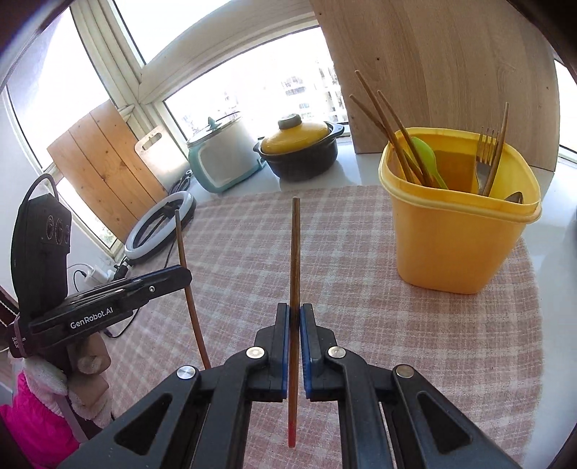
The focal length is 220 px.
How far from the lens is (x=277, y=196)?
0.428 metres

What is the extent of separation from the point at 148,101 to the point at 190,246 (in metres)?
0.582

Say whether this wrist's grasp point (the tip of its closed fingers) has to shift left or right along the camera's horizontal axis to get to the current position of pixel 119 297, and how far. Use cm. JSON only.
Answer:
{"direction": "left", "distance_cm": 11.2}

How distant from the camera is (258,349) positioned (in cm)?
8.0

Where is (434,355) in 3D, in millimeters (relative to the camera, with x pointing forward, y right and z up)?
(168, 144, -104)

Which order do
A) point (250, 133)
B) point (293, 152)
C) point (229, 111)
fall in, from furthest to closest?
point (229, 111)
point (250, 133)
point (293, 152)

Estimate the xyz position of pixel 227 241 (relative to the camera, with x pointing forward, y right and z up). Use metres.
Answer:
(0.392, -0.114, 0.016)

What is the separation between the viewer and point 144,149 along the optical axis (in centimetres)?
56.9

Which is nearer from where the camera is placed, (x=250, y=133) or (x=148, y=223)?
(x=250, y=133)

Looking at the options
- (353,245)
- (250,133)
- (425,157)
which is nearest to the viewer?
(425,157)

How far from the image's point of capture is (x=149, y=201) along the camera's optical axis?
0.623m

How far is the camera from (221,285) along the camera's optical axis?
33.0 cm

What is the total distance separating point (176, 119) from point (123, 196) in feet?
1.128

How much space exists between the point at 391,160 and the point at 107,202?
2.353ft

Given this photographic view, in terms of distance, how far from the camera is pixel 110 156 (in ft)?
1.536

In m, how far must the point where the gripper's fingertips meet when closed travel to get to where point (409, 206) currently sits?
0.108

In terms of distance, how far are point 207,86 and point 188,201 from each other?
386 mm

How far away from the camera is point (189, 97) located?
1.824 feet

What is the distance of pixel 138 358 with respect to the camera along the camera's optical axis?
0.290 meters

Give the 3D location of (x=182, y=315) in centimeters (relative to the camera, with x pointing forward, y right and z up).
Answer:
(31.9, -17.4, -10.5)

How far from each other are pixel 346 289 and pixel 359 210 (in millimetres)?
137

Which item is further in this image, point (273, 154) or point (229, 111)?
point (229, 111)

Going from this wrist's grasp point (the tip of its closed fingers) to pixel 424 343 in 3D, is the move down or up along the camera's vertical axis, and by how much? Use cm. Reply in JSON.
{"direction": "down", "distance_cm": 5.7}

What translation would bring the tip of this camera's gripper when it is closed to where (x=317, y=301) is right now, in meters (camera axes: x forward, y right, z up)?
(0.130, 0.031, -0.023)

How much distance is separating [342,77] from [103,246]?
792mm

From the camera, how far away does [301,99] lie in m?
0.507
